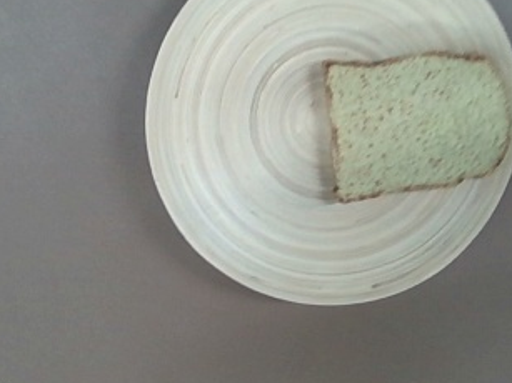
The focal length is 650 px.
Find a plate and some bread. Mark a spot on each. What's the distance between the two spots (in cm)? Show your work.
Plate: pixel (235, 102), depth ≈ 52.7 cm
Bread: pixel (422, 120), depth ≈ 52.0 cm
Difference across the image ≈ 15.1 cm
Depth difference = 52.7 − 52.0 = 0.7 cm
Total distance = √(difference across the image² + depth difference²) = √(15.1² + 0.7²) = 15.1 cm
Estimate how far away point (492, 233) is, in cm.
59.1
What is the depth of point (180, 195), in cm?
51.9
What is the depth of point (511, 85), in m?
0.516
